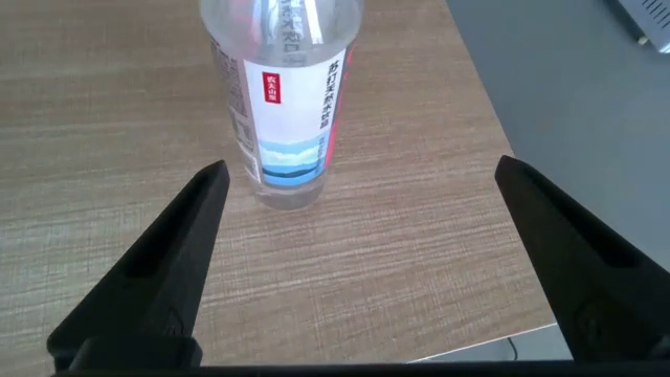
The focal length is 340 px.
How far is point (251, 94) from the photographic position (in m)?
0.12

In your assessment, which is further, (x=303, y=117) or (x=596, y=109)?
(x=596, y=109)

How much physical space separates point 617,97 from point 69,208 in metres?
1.80

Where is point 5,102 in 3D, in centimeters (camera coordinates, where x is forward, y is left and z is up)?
(23.8, 23.2, 5.9)

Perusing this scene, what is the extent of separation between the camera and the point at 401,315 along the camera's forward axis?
0.21m

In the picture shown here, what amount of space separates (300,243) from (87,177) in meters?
0.15

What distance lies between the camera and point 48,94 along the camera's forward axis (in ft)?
0.80

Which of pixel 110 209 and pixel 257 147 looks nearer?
pixel 257 147

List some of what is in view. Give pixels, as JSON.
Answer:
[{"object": "water bottle", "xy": [283, 94]}]

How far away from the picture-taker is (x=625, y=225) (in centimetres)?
111.9

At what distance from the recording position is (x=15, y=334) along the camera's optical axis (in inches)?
7.20

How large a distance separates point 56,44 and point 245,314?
25.8cm

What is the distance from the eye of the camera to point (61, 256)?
0.661ft

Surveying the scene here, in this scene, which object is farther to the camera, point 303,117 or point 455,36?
point 455,36

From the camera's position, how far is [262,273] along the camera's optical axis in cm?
21.0

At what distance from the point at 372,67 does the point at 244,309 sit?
0.21m

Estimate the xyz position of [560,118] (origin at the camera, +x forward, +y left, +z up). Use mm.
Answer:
(1279, -870, 255)

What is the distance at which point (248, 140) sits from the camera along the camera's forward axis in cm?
16.0
